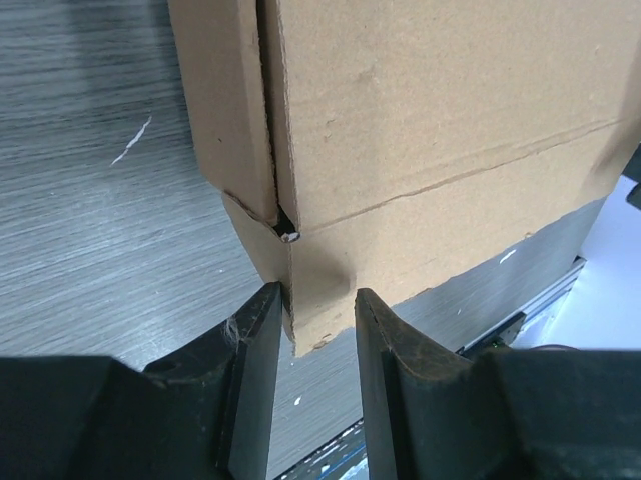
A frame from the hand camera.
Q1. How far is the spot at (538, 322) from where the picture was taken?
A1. That's 75.0cm.

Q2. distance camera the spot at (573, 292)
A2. It's 78.6cm away.

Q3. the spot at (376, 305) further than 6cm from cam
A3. Yep

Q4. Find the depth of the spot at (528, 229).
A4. Estimated at 20.7cm.

